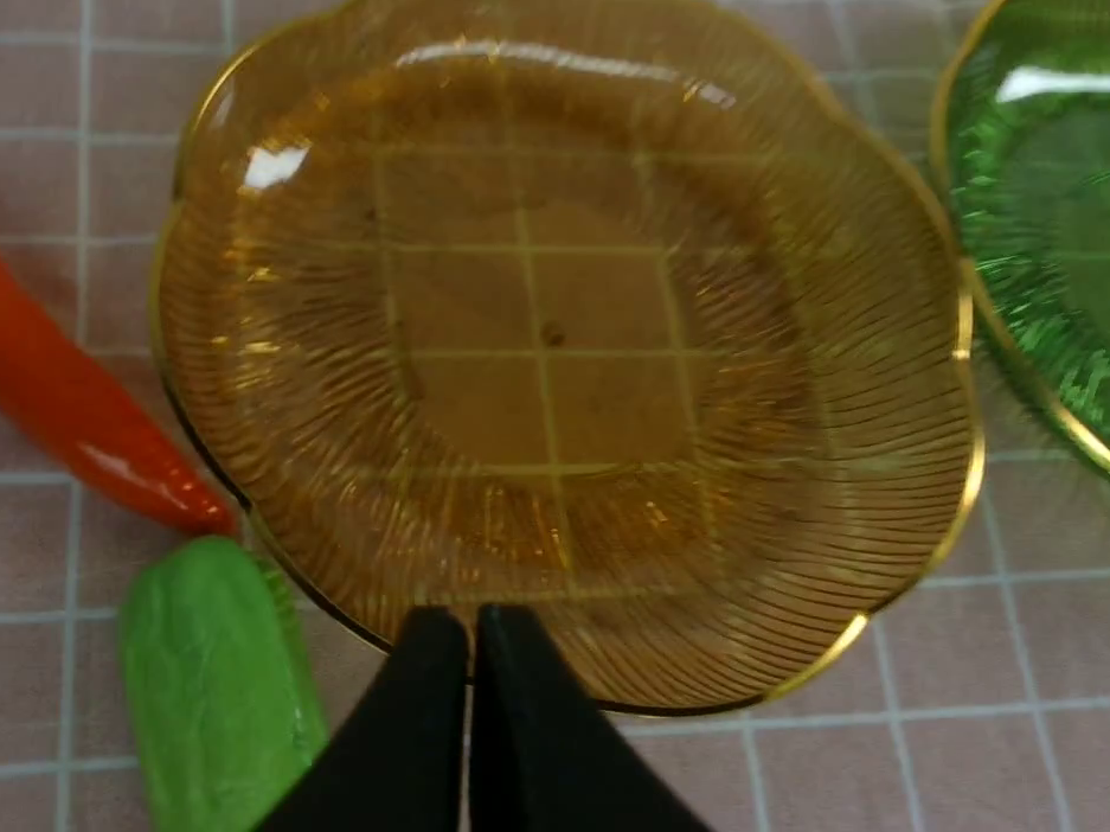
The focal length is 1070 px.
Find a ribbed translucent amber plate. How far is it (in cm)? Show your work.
Position in the image: (563, 308)
Endpoints: (154, 312), (966, 374)
Size in pixels = √((966 − 154)² + (374 − 312)²) = 814 px
Physical size ≈ 24.3 cm
Depth = focal length × physical size ÷ size in pixels = 1070 × 24.3 ÷ 814 = 31.9 cm
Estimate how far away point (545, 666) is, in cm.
10.0
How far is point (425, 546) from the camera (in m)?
0.312
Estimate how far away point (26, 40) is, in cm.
35.5
